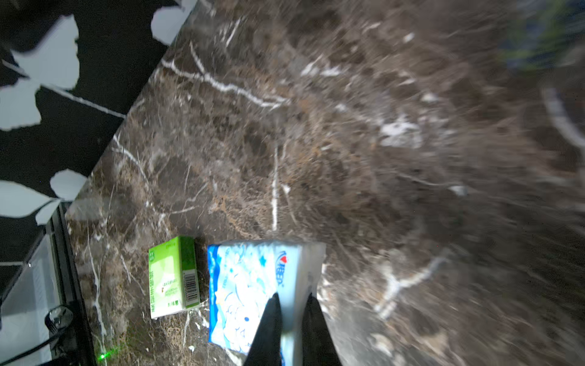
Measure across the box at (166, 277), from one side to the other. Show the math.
Actual size ~ 5.5 cm
Edge pixels: (149, 279), (196, 274)
Apparent size = sqrt((196 - 149)**2 + (279 - 274)**2) = 47 px
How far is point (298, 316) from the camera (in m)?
0.087
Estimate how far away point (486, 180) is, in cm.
14.7
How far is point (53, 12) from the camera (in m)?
0.291
